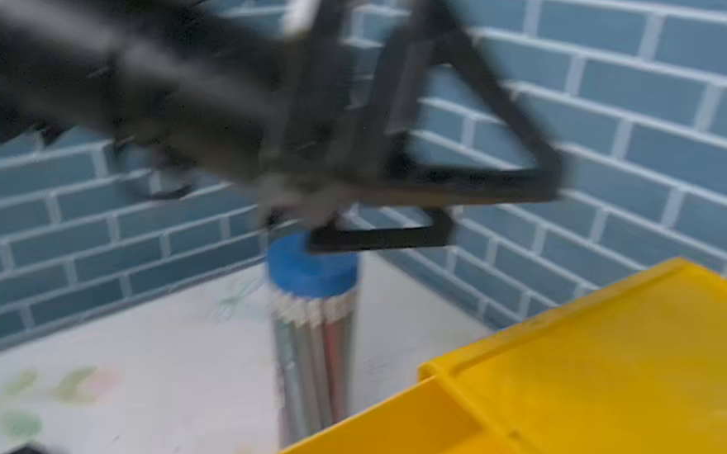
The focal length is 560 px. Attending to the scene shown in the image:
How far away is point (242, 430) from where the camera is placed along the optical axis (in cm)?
51.6

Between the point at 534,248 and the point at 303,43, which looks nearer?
the point at 303,43

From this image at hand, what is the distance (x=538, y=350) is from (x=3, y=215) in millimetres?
625

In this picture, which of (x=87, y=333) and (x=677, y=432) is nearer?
(x=677, y=432)

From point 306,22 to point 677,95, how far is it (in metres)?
0.423

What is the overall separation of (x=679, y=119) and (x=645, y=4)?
0.095m

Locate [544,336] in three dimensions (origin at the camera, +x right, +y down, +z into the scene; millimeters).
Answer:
(93, 54, 285)

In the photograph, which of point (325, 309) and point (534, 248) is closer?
point (325, 309)

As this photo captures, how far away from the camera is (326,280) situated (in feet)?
1.212

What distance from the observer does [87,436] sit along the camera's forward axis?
0.499 m

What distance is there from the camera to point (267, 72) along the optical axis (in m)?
0.196

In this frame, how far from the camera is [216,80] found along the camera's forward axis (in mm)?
192

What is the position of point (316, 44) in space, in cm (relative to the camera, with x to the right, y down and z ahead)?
(-1.5, -5.4, 19.0)

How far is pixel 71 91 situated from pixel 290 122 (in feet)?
0.252

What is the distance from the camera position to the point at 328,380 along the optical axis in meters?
0.401

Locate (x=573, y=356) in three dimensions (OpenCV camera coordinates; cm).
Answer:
(10.4, 6.1, 27.4)

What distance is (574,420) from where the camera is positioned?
236mm

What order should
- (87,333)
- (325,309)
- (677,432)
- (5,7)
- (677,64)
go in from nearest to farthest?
(5,7), (677,432), (325,309), (677,64), (87,333)

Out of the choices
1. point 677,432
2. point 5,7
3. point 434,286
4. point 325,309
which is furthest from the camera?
point 434,286

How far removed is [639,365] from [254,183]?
0.203 m

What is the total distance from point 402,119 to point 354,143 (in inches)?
0.66

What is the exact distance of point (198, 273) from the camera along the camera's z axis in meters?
0.819

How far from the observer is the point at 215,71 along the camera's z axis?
193 millimetres
